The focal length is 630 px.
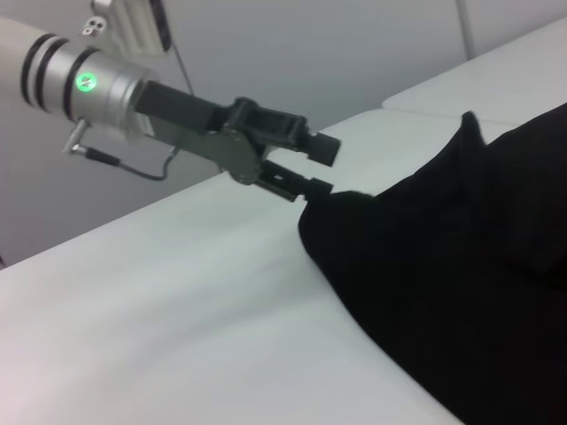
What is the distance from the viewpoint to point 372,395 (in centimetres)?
33.4

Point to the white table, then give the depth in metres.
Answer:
(153, 351), 0.446 metres

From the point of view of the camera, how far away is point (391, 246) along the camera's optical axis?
1.549ft

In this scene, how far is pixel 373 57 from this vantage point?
36.18 inches

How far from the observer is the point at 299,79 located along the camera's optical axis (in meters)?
0.903

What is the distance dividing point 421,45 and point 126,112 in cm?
63.5

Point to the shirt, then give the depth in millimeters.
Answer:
(489, 267), 408 millimeters

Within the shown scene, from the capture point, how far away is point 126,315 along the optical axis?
0.510 meters

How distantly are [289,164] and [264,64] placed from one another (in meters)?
0.212

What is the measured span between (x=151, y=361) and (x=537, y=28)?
2.668 feet

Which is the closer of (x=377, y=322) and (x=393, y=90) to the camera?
(x=377, y=322)

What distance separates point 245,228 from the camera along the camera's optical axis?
23.49 inches

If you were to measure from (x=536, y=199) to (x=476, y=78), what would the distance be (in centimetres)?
38.9

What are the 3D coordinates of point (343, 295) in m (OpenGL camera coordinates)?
(0.041, -0.056, -0.431)

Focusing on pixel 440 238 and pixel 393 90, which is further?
pixel 393 90

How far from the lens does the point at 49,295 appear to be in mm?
596

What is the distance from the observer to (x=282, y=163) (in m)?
0.746

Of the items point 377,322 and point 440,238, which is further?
point 440,238

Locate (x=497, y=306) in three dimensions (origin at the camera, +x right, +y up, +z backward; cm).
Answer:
(12.3, -5.4, -36.8)
